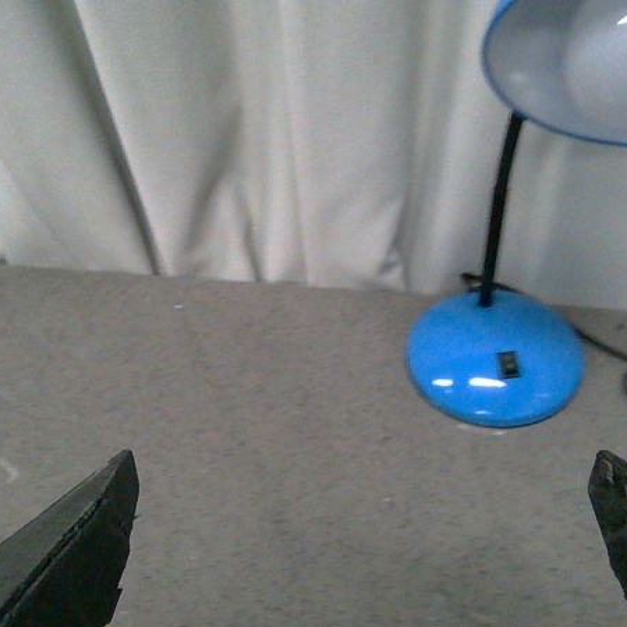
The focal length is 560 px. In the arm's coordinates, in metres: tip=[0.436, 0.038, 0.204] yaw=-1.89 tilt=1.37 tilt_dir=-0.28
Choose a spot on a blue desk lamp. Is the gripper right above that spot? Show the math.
Blue desk lamp: at (623, 73)
Going straight down, the gripper lands: below the picture
Error right in the picture ~ 0.103 m
Error up in the picture ~ 0.146 m
Picture right, in the arm's axes = (cos(yaw), sin(yaw)) = (cos(-1.89), sin(-1.89)) = (-0.314, -0.949)
Picture up, in the arm's axes = (-sin(yaw), cos(yaw)) = (0.949, -0.314)
Move = error right * picture right + error up * picture up = 0.103 * (-0.314, -0.949) + 0.146 * (0.949, -0.314) = (0.106, -0.144) m
New position = tip + move = (0.436, 0.038) + (0.106, -0.144) = (0.542, -0.106) m
Length of the move = sqrt(0.106**2 + (-0.144)**2) = 0.179 m
Lined up (within 0.02 m)? 0.179 >= 0.02, so no
